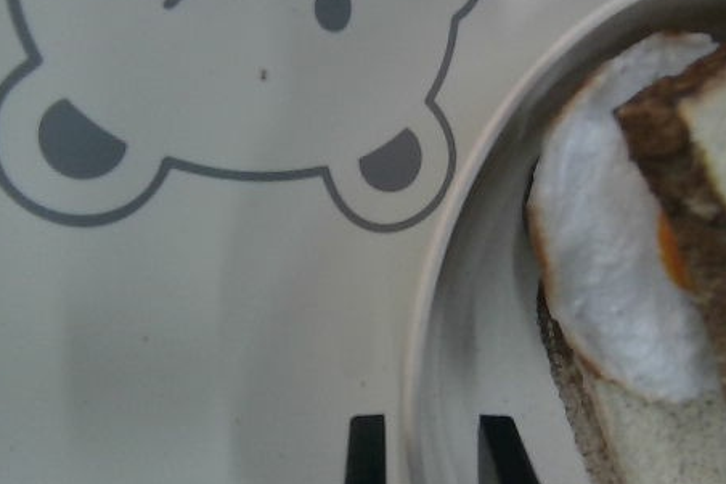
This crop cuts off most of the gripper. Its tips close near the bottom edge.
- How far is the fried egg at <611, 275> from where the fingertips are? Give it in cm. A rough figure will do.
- The Euclidean distance from the gripper fingertips to the fried egg at <611, 275> is 7 cm.
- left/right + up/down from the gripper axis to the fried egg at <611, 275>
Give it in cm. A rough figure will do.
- The sideways and vertical offset from the gripper's axis to the fried egg at <611, 275> is 5 cm to the right and 4 cm up.
